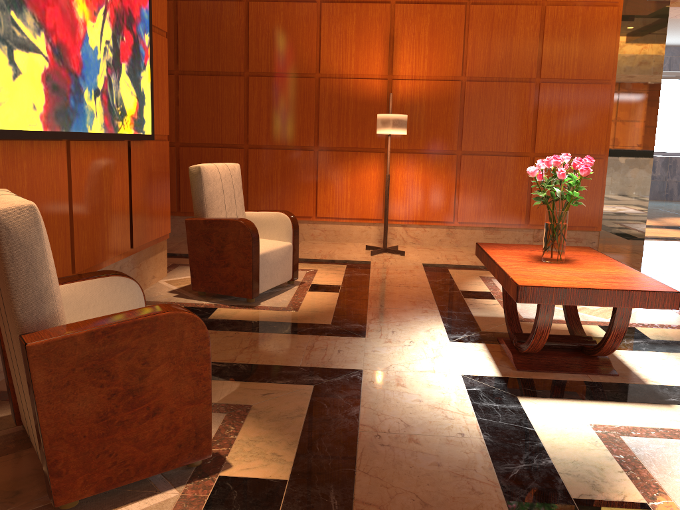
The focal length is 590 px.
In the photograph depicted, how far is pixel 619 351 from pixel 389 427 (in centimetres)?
173

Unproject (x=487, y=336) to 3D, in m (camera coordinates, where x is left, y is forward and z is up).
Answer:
(-0.90, 3.62, -0.64)

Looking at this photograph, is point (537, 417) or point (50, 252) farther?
point (537, 417)

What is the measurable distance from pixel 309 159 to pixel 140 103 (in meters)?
2.84

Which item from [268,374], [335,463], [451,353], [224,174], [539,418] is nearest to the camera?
[335,463]

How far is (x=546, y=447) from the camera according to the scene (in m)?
2.30

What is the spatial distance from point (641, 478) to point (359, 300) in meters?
2.46

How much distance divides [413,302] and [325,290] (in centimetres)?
71

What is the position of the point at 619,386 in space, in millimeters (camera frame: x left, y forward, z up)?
(-1386, 2914, -766)

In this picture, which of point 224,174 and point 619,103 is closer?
point 224,174

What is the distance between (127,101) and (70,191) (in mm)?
828

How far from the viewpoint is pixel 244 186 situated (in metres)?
6.77

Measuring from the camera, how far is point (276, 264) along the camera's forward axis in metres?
4.41

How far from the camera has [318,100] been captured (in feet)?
21.6

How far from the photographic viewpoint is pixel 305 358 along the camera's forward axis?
3168mm

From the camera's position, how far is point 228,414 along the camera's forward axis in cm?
250

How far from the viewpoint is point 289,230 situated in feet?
15.3

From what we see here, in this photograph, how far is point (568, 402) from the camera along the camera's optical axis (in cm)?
271

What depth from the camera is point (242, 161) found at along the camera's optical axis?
6.72 m

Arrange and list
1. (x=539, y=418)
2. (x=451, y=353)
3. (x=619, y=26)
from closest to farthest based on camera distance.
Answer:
(x=539, y=418) → (x=451, y=353) → (x=619, y=26)

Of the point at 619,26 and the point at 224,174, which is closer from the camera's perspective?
the point at 224,174

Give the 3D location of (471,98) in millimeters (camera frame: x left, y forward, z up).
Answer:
(-1438, 6453, 1457)

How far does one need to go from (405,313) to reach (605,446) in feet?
6.06
